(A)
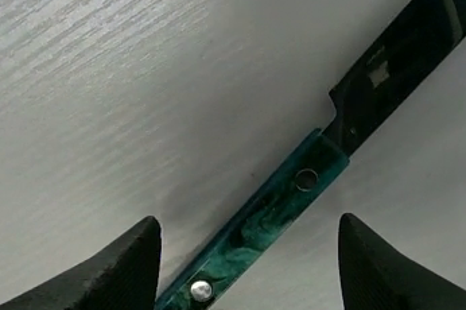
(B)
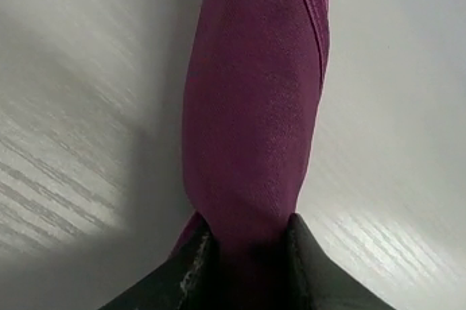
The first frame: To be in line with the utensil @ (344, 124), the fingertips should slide one inch right.
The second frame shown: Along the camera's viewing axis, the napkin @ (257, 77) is five inches out.
